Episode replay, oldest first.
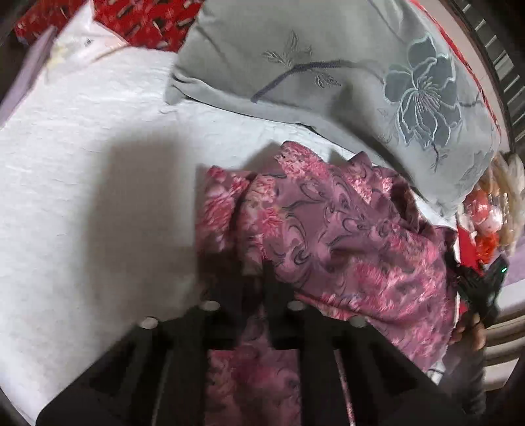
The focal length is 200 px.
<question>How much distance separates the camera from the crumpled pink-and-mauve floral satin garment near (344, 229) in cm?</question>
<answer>The camera is 14.8 cm from the crumpled pink-and-mauve floral satin garment near (344, 229).</answer>
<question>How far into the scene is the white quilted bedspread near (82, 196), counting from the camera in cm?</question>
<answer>About 11.3 cm from the camera.</answer>
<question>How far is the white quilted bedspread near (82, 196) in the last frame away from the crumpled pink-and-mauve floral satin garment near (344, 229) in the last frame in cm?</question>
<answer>Around 20.8 cm, point to point.</answer>
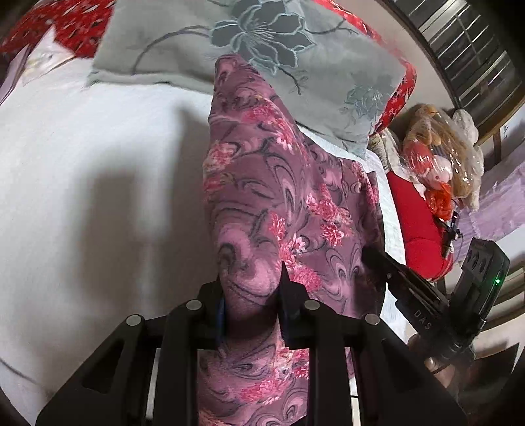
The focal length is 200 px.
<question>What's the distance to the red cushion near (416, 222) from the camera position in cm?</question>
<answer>Somewhere near 54.3 cm.</answer>
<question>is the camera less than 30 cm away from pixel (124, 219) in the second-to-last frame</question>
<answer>Yes.</answer>
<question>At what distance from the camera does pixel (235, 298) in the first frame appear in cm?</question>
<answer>Depth: 8.4 cm.</answer>
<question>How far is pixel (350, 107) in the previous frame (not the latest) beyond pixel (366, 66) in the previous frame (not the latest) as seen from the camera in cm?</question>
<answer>About 4.1 cm.</answer>
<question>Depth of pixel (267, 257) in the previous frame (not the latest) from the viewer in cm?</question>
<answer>The depth is 11.6 cm.</answer>
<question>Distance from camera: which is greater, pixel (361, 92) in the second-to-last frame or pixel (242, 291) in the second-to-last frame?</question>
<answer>I'd go with pixel (361, 92) in the second-to-last frame.</answer>
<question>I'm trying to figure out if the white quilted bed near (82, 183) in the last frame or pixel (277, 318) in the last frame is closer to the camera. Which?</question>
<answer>Pixel (277, 318) in the last frame.</answer>
